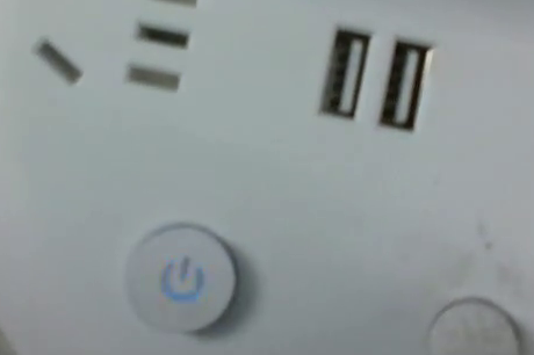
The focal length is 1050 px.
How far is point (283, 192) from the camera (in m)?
0.15
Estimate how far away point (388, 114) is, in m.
0.15
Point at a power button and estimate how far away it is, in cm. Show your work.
Pixel: (181, 279)
Endpoints: (124, 279), (236, 279)
Apparent size = 236 - 124 = 112 px
Actual size ≈ 1.6 cm
Distance = focal length * actual size / apparent size = 1050 * 1.6 / 112 = 15.0 cm
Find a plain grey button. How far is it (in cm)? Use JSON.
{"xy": [473, 345], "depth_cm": 14.6}
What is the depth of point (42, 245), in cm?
15.2
